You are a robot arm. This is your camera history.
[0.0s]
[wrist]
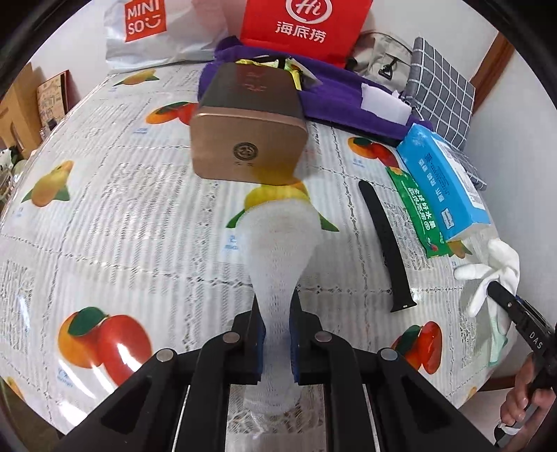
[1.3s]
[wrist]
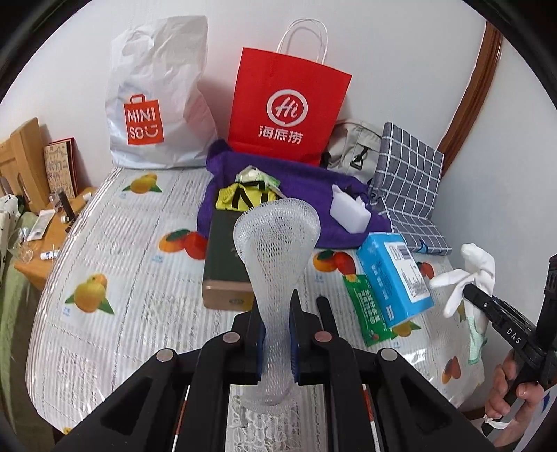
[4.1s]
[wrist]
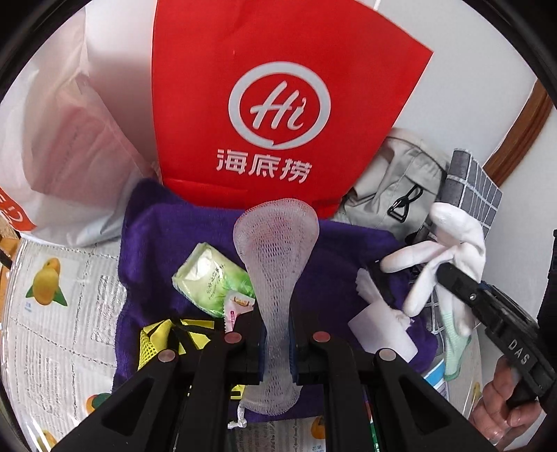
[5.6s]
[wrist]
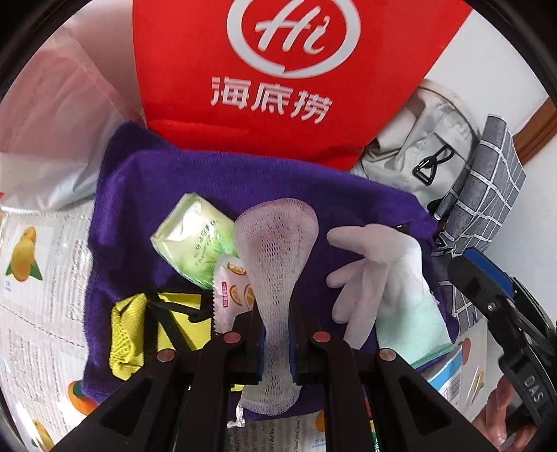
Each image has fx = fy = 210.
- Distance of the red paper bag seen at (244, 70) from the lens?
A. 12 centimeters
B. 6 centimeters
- A
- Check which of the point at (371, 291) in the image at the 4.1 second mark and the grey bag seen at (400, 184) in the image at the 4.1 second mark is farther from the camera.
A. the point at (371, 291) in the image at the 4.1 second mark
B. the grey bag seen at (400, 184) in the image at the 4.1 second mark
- B
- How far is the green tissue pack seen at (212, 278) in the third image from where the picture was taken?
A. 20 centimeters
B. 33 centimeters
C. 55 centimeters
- A
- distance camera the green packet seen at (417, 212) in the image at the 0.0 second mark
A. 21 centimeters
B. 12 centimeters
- A
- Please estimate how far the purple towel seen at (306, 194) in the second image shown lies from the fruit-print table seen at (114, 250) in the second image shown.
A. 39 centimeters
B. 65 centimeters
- A
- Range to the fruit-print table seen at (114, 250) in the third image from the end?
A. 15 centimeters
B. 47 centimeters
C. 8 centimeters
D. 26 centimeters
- D
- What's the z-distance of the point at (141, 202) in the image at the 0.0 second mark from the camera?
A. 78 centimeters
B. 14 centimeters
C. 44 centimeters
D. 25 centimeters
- B
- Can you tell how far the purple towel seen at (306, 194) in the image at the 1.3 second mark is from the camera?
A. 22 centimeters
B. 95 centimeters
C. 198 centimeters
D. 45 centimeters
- D
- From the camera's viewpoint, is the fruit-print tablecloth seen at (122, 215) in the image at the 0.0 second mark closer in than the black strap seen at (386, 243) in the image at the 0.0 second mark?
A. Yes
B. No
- A
